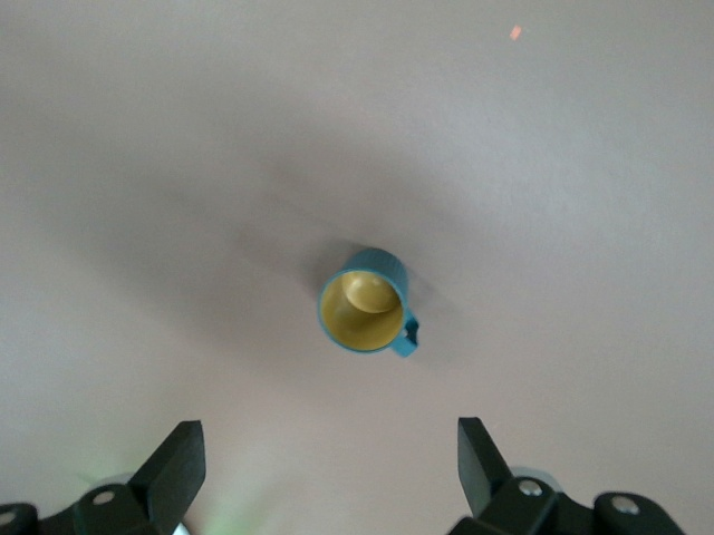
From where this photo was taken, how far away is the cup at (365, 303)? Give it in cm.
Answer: 48.1
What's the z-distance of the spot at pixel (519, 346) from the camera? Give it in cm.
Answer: 46.9
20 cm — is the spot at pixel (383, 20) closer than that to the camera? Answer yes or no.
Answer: No.
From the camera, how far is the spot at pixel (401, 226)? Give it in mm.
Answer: 459
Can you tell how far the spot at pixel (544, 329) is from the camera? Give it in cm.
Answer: 45.9
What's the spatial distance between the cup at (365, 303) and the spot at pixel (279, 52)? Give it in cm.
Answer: 27.7
